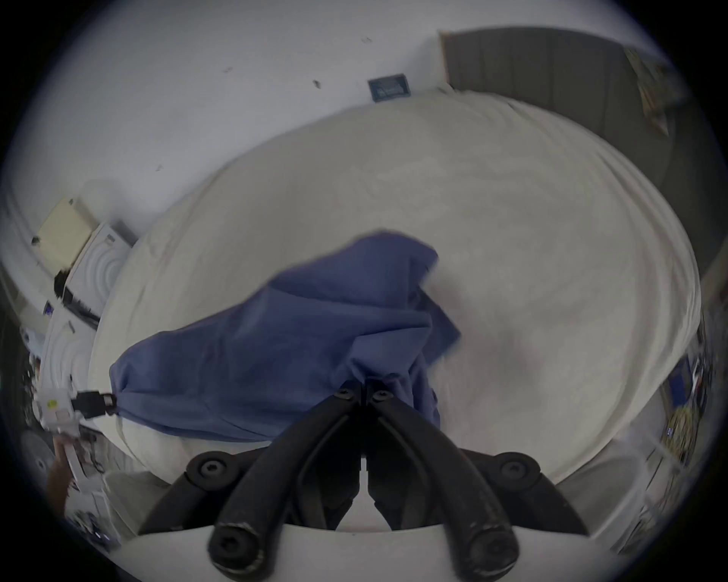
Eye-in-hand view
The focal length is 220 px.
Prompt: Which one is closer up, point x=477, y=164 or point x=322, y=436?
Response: Point x=322, y=436.

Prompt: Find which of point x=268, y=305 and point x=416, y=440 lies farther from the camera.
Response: Point x=268, y=305.

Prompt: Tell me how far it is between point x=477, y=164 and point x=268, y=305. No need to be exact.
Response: Approx. 32 cm.

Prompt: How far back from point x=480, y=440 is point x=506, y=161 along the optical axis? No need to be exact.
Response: Approx. 13 cm.

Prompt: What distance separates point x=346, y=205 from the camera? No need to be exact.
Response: Approx. 27 cm.

